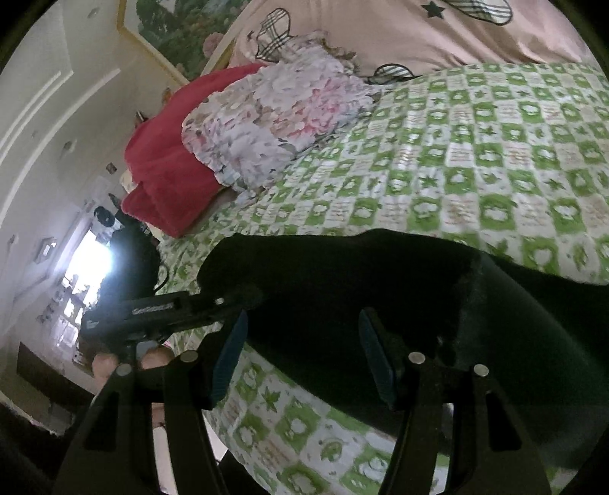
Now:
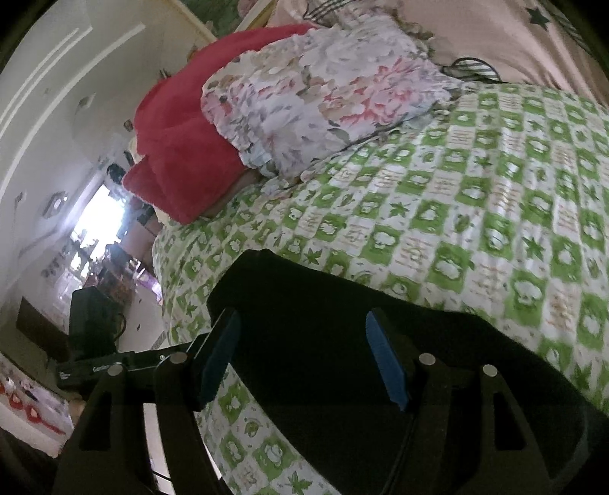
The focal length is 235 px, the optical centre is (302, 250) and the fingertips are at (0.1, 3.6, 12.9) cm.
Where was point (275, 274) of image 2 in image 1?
[243, 245]
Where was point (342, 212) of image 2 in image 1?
[292, 201]
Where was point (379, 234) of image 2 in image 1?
[316, 207]
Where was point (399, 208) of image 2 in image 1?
[330, 187]
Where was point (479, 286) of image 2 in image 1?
[386, 217]
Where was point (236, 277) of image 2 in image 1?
[217, 256]
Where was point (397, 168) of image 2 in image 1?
[330, 163]
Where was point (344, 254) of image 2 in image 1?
[293, 225]
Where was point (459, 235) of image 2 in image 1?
[370, 191]
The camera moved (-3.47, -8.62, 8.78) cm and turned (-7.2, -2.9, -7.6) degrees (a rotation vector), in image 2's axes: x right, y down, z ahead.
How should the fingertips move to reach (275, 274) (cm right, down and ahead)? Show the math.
In image 1: (243, 245)
Lens distortion: small
Without the rotation = (243, 245) rotated by (7.2, 2.9, 7.6) degrees = (258, 208)
Shift in y = 208 − 274 = -66 px
Pixels from centre = 208 − 250 = -42 px
Depth = (focal length × move down − pixels from centre × move ahead) / shift = (235 × (-8.62) − (-42) × 8.78) / (-66) = (-2025.7 − (-368.76)) / (-66) = -1656.94 / (-66) = 25.1 cm
Right of the camera = (x − centre x) × depth / focal length = (275 − 302) × 25.1 / 235 = -2.9 cm
Down from the camera = (y − centre y) × depth / focal length = (274 − 250) × 25.1 / 235 = 2.6 cm
Offset = (right, down, depth) − fingertips = (-2.9, 2.6, 25.1) − (0.1, 3.6, 12.9) = (-3.0, -1.0, 12.2) cm
Between the fingers? no
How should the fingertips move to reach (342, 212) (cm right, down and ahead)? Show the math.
In image 1: (292, 201)
Lens distortion: small
Without the rotation = (292, 201) rotated by (7.2, 2.9, 7.6) degrees = (313, 169)
Shift in y = 169 − 212 = -43 px
Pixels from centre = 169 − 250 = -81 px
Depth = (focal length × move down − pixels from centre × move ahead) / shift = (235 × (-8.62) − (-81) × 8.78) / (-43) = (-2025.7 − (-711.18)) / (-43) = -1314.52 / (-43) = 30.6 cm
Right of the camera ≈ 5.4 cm
Down from the camera ≈ -5.1 cm
Offset = (right, down, depth) − fingertips = (5.4, -5.1, 30.6) − (0.1, 3.6, 12.9) = (5.3, -8.7, 17.7) cm
Between the fingers? no
